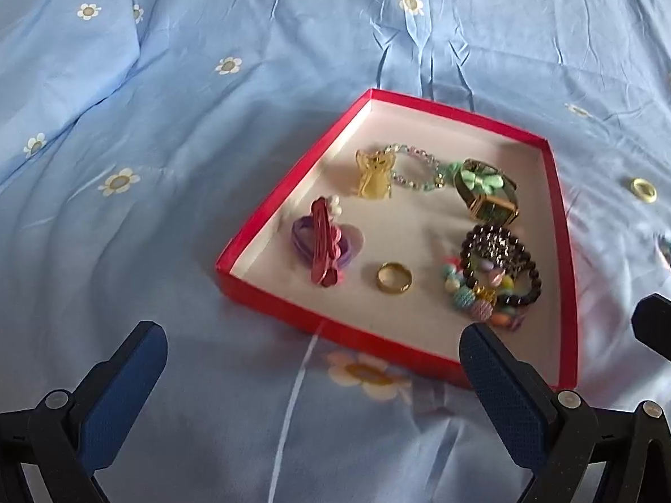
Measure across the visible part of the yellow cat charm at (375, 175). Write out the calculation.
True size ~ 3.9 cm
Endpoints: (375, 150), (375, 199)
Size in the image = 199 - 150 = 49 px
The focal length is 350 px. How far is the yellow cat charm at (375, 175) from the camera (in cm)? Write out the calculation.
Distance from the camera = focal length * true size / size in the image = 350 * 3.9 / 49 = 27.9 cm
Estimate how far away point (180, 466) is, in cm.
12.2
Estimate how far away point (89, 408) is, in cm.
5.9
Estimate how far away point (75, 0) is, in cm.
47.4
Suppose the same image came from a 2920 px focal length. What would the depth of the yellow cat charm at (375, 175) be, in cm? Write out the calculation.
Distance from the camera = focal length * true size / size in the image = 2920 * 3.9 / 49 = 232.4 cm
